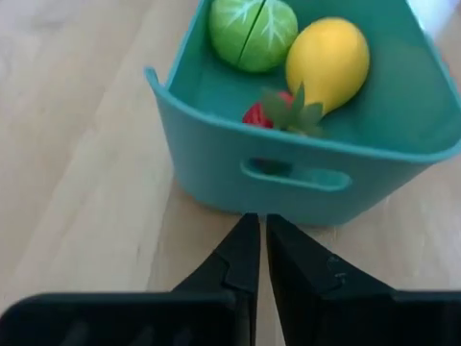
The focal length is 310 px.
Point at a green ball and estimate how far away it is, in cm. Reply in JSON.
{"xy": [252, 24], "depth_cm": 16.2}
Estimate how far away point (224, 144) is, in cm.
9.1
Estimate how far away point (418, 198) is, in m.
0.157
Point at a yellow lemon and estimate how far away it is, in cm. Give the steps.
Location: (327, 62)
Endpoints: (295, 41), (361, 85)
Apparent span = √((361 − 295)² + (85 − 41)²) = 79 px
Physical span ≈ 4.2 cm
Distance from the camera = focal length × physical span ÷ apparent span = 310 × 4.2 ÷ 79 = 16.5 cm
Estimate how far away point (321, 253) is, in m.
0.074
